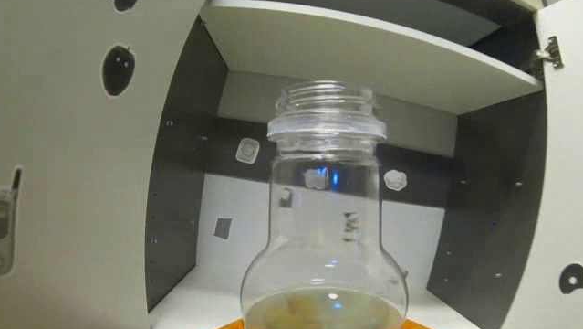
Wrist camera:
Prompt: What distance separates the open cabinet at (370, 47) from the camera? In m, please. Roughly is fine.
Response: Roughly 0.36 metres.

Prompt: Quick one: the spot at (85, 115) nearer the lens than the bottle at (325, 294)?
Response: No.

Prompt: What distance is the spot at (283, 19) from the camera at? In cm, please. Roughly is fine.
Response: Roughly 32 centimetres.

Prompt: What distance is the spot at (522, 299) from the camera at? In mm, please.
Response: Roughly 241 millimetres.

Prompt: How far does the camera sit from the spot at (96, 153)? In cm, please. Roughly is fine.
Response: Roughly 17 centimetres.

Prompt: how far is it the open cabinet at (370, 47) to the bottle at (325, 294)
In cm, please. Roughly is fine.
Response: Roughly 37 centimetres.

